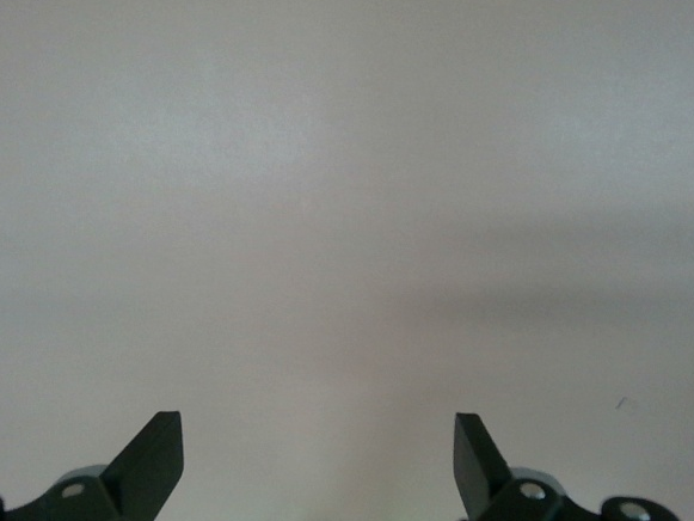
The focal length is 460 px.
Operator: Tell me how far into the scene the surface at [640, 143] sits, measured from the camera. No need to be exact. Say it as you would aloud.
Robot: Fifty-five centimetres.
Operator: Find the distance between the surface at [308, 288] and the surface at [262, 43]. No need to be exact. Say it as you would aloud.
Robot: Thirty-one centimetres.
Operator: how far the surface at [640, 143] from the surface at [530, 282]
No need to be exact. Say it as you would aloud.
Robot: Twenty-one centimetres.
Operator: What distance separates the surface at [496, 108] from the camera? No need to be exact. Say it as you would aloud.
Robot: Fifty-five centimetres.
